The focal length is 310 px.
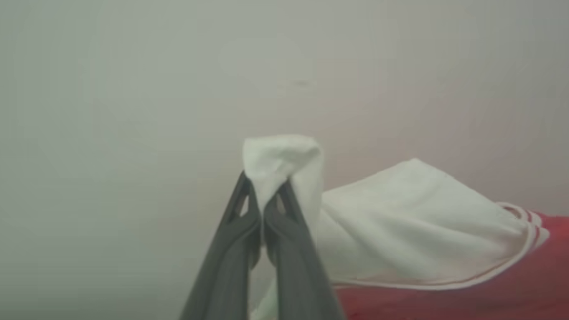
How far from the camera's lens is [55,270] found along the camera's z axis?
35.0 cm

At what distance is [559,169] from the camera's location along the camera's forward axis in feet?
1.033

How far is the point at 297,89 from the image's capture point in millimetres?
257

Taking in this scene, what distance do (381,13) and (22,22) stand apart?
0.296 metres

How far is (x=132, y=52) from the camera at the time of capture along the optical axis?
0.767ft

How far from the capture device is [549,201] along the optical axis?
1.094ft

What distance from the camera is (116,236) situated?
0.317m

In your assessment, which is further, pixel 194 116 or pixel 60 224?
pixel 60 224

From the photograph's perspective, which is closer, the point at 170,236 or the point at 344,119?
the point at 344,119

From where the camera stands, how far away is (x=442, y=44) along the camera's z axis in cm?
25.4

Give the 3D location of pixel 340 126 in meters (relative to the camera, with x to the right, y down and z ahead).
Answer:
(0.049, -0.030, 0.275)

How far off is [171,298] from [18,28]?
1.037ft

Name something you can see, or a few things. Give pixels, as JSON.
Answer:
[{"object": "garment", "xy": [426, 231]}]

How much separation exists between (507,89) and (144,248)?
386 mm

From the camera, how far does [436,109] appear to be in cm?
27.4

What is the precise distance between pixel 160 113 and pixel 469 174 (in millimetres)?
298

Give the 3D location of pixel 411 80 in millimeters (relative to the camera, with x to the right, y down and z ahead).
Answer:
(107, -68, 260)

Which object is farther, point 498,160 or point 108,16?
point 498,160
